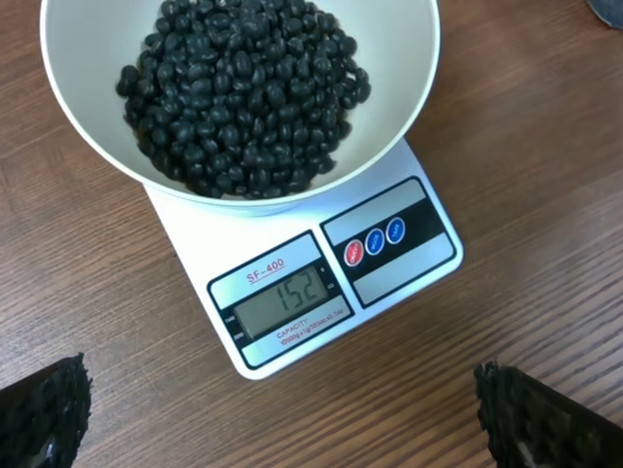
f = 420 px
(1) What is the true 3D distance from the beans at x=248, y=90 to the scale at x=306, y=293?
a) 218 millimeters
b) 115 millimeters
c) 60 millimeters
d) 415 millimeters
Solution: b
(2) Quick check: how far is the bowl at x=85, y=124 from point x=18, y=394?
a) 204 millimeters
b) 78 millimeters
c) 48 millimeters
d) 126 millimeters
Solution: d
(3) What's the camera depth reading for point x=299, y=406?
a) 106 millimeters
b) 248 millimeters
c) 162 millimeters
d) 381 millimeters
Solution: b
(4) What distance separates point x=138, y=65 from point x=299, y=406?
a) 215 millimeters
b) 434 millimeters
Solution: a
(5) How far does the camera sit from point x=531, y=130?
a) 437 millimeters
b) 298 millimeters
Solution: b
